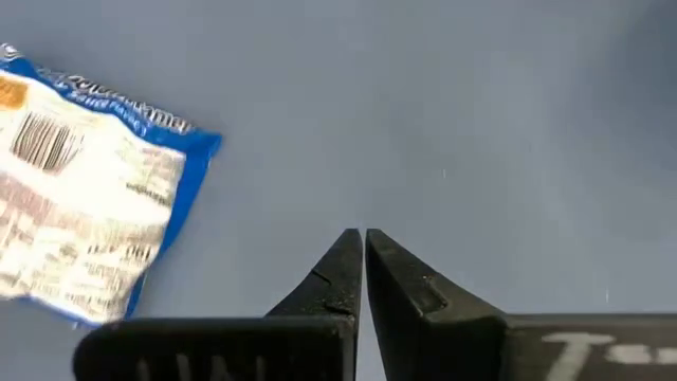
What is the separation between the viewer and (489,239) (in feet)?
0.54

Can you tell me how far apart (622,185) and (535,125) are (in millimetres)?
49

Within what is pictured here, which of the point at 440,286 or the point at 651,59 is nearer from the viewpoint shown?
the point at 440,286

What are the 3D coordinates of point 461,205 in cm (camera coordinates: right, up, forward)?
(6.0, -0.8, 16.7)

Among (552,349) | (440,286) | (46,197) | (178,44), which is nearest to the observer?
(552,349)

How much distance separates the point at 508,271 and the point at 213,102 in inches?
6.68

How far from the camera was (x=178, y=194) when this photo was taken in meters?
0.17

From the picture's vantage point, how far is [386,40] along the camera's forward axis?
0.566ft

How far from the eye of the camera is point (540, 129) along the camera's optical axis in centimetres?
16.5

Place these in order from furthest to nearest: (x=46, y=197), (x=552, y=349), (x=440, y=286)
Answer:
(x=46, y=197) → (x=440, y=286) → (x=552, y=349)

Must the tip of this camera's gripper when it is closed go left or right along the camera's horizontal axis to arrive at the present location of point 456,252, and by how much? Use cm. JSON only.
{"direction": "right", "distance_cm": 4.7}

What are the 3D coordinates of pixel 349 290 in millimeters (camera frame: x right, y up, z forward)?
(2, -20, 67)

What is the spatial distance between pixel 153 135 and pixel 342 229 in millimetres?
103

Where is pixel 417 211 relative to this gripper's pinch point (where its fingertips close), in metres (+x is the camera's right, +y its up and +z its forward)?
(0.028, 0.008, 0.059)

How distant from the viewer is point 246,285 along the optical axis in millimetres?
174

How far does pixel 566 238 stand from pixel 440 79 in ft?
0.32

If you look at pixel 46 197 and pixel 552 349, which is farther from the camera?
pixel 46 197

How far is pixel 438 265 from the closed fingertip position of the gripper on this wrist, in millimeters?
72

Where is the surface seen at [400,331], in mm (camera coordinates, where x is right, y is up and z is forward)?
(13, -29, 70)

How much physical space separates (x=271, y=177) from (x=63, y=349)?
0.14m

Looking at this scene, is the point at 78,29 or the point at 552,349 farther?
the point at 78,29

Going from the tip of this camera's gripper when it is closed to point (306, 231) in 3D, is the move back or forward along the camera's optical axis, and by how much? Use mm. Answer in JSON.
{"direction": "forward", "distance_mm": 63}

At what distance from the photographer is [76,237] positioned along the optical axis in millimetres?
158

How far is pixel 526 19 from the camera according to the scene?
0.17 metres

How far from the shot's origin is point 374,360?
6.61 inches

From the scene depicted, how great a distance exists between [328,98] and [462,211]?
0.283 ft

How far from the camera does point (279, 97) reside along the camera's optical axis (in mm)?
176
